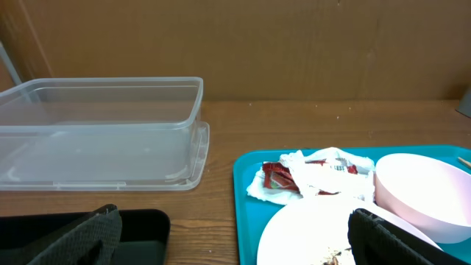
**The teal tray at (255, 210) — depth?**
Roughly 11.9 inches.

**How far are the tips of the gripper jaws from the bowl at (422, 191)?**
It's 13.4 inches.

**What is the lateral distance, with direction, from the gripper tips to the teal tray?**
It's 1.0 inches right.

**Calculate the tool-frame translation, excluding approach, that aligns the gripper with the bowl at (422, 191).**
To line the gripper up with the bowl at (422, 191) in its own frame, it should move 9.9 inches right and 5.5 inches down.

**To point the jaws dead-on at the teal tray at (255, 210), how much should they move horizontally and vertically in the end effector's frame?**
The gripper should go 1.0 inches right and 5.9 inches down.

